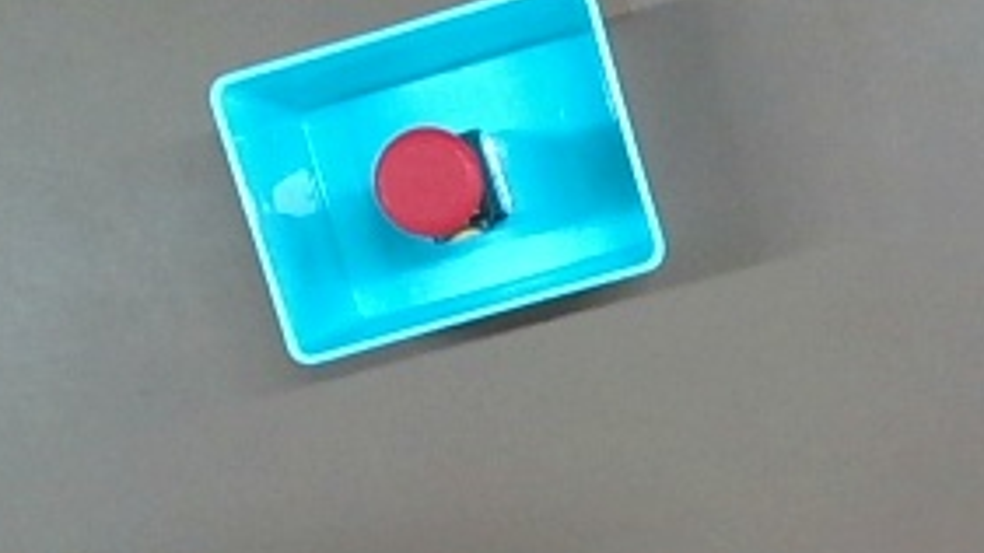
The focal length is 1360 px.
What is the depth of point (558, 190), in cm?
55.7
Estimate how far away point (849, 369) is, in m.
0.563
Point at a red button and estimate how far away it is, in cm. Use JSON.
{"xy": [428, 183], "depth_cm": 47.8}
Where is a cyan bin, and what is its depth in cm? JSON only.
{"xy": [257, 225], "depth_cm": 49.1}
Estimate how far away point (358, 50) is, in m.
0.488
